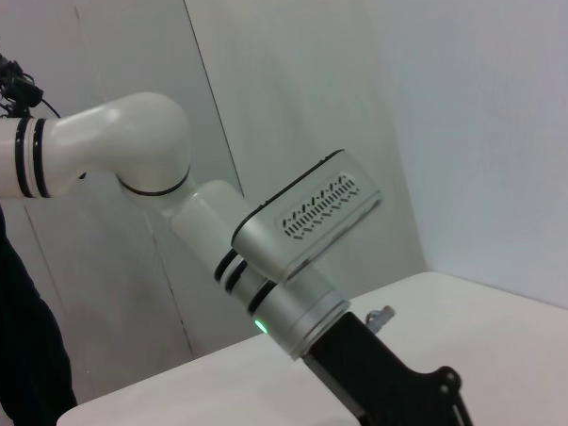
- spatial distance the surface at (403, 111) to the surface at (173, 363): 1400 mm.
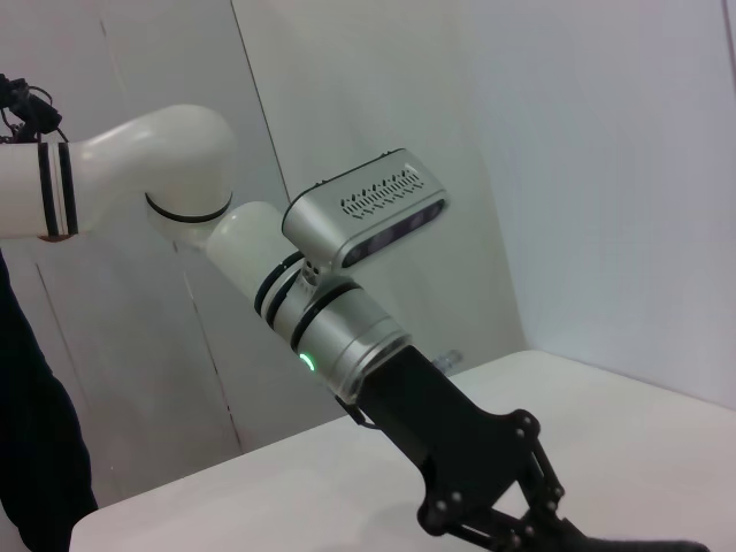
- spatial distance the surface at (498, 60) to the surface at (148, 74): 1224 mm.
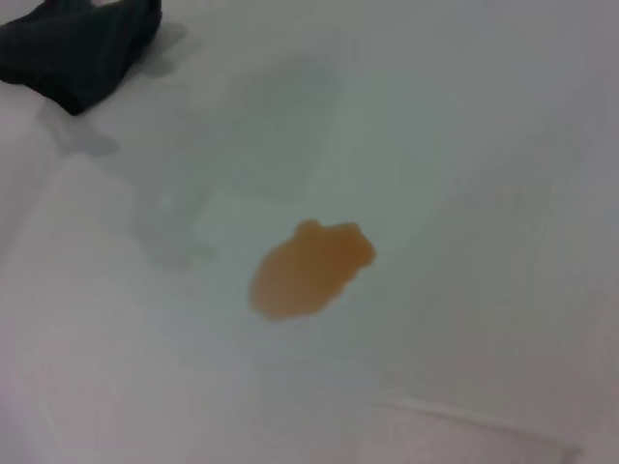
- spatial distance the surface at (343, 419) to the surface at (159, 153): 190 mm.
